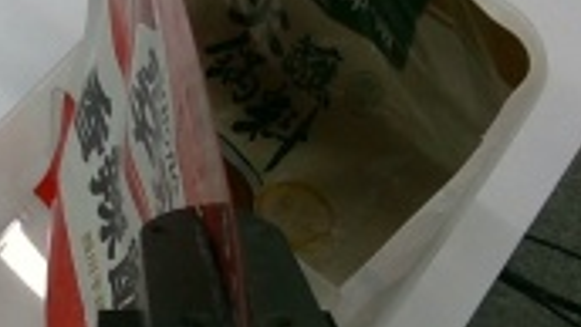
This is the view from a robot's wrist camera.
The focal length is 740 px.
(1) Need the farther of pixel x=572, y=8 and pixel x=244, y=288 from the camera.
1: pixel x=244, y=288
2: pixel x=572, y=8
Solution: 2
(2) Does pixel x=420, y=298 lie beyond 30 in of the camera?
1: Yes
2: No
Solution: 2
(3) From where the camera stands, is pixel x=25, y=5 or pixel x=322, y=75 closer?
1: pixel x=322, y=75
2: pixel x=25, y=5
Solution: 1
